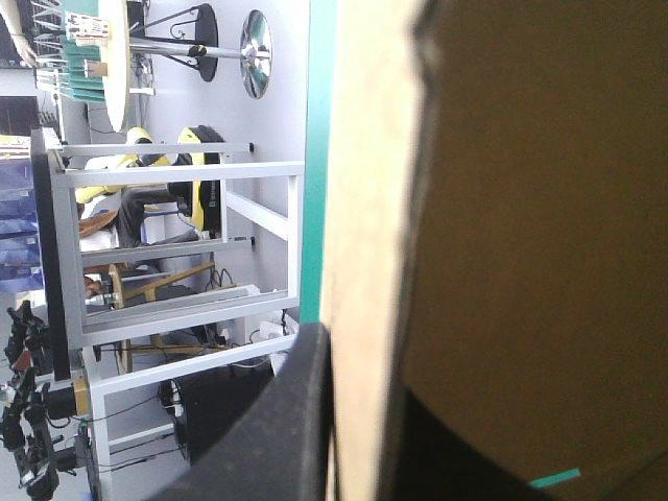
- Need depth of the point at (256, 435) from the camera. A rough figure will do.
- Depth: 7 cm.
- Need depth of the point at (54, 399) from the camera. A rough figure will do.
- Depth: 186 cm.
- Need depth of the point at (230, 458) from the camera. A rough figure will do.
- Depth: 7 cm.
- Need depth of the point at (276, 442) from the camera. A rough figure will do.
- Depth: 7 cm.
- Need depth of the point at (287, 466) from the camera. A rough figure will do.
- Depth: 7 cm.
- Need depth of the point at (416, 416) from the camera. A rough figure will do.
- Depth: 8 cm.
